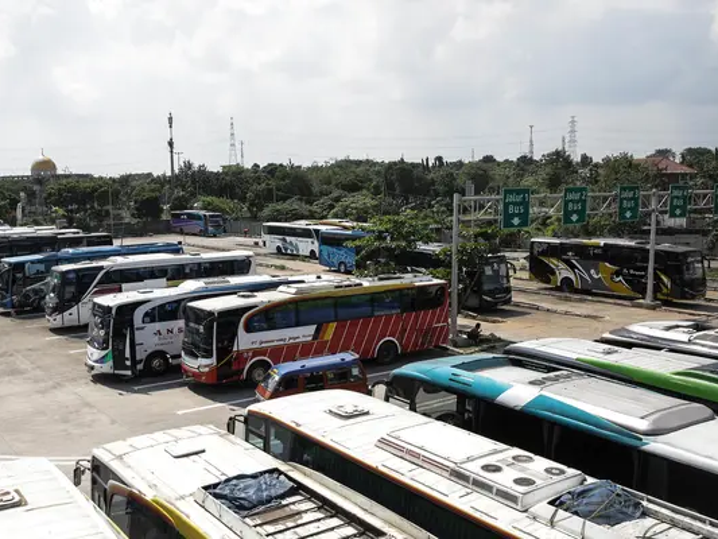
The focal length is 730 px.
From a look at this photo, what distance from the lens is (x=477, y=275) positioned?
1092 inches

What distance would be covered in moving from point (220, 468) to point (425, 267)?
76.6 ft

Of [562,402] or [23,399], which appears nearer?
[562,402]

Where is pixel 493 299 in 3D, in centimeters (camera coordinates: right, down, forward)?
(527, 119, 2858)

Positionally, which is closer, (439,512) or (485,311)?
(439,512)

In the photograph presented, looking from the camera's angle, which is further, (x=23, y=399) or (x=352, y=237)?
(x=352, y=237)

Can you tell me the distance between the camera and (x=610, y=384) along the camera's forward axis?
10.2 m

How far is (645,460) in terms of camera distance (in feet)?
27.8

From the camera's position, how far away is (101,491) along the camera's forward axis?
8.76 metres

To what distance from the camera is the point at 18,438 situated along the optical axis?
14.4m

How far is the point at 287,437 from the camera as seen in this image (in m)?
9.58

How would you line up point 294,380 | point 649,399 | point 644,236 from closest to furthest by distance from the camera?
point 649,399
point 294,380
point 644,236

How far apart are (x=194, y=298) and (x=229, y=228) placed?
55637 millimetres

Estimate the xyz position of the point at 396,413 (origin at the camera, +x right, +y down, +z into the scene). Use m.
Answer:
(0.50, 1.91, 9.66)

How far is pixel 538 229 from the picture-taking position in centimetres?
5467

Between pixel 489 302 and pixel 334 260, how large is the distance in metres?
15.5

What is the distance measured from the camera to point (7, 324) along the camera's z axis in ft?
86.8

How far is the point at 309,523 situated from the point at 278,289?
12.5 m

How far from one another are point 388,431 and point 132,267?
61.7ft

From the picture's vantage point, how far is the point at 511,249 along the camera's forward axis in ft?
188

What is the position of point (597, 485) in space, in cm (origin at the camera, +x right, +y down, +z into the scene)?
(236, 215, 726)

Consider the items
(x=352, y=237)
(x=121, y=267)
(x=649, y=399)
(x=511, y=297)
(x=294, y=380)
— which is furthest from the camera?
(x=352, y=237)

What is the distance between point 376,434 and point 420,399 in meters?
2.85
